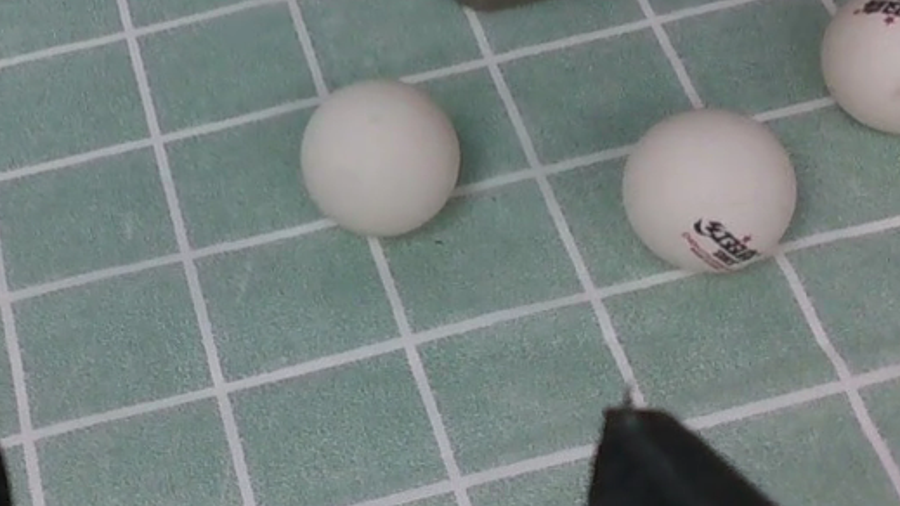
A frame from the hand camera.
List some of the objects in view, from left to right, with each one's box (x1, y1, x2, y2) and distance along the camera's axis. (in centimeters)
white ball: [302, 80, 461, 237], 38.1 cm
white ball: [623, 109, 796, 272], 36.7 cm

